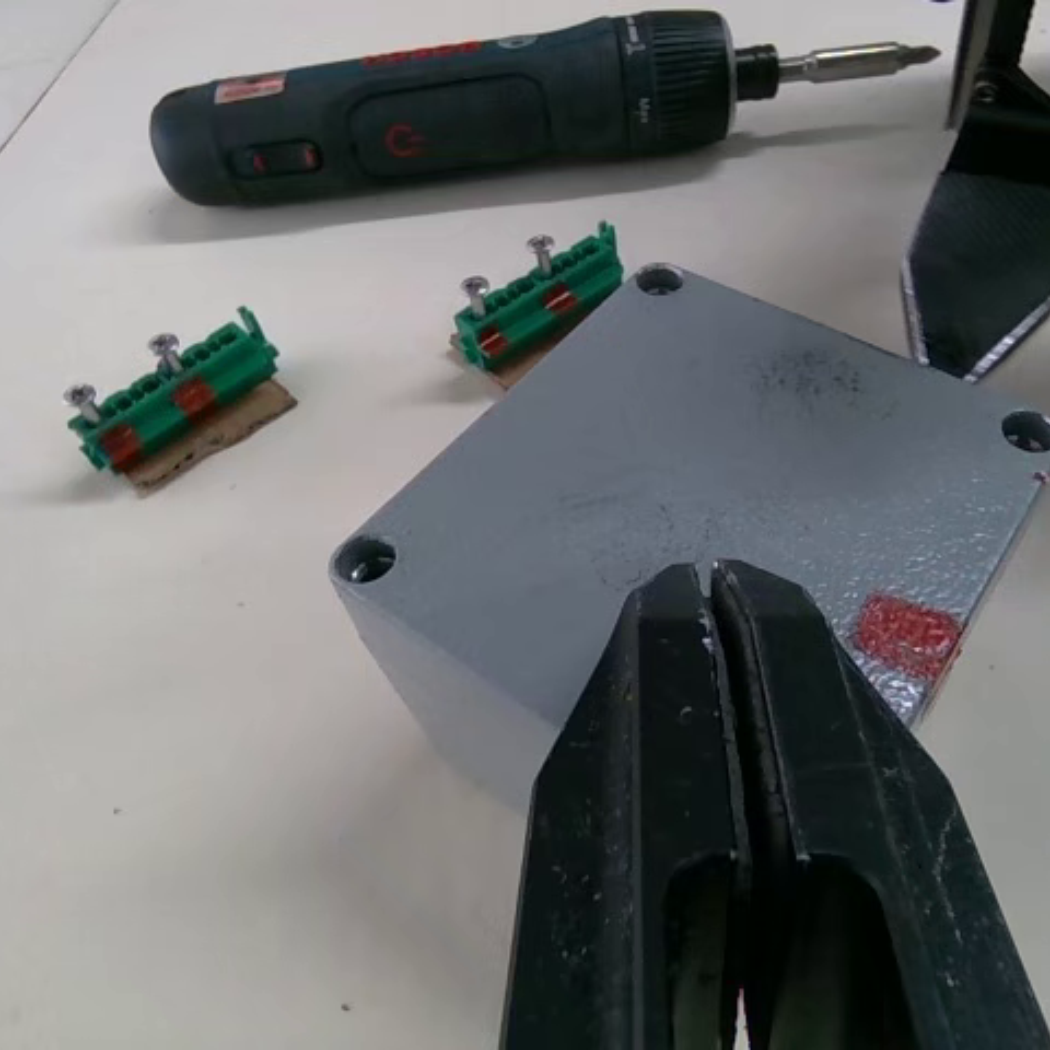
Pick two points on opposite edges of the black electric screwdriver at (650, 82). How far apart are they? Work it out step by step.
Real size ≈ 23.4 cm
Opposite edges: (154, 146), (922, 48)
Apparent size = √((922 − 154)² + (146 − 48)²) = 774 px
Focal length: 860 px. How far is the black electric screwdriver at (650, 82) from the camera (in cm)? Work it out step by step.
Depth = focal length × real size ÷ apparent size = 860 × 23.4 ÷ 774 = 26.0 cm
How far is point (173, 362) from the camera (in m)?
0.20
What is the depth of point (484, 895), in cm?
14.0
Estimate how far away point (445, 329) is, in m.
0.23
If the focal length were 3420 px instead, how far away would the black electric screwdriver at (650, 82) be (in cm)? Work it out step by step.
Depth = focal length × real size ÷ apparent size = 3420 × 23.4 ÷ 774 = 103.4 cm
